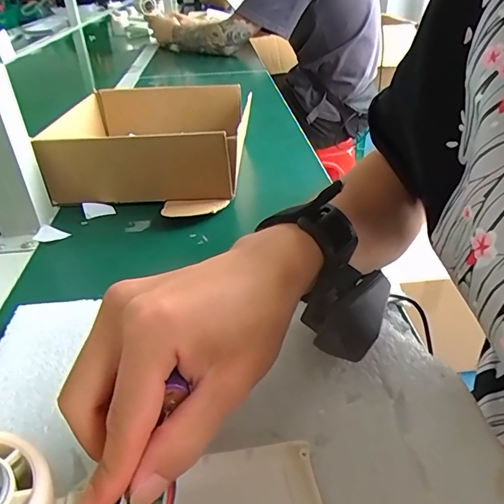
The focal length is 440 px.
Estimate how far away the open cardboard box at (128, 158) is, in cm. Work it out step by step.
Edge pixels: (32, 147), (244, 142)
Real size ≈ 25.0 cm
Size in pixels = √((244 - 32)² + (147 - 142)²) = 212 px
Depth = focal length × real size / size in pixels = 440 × 25.0 / 212 = 51.9 cm
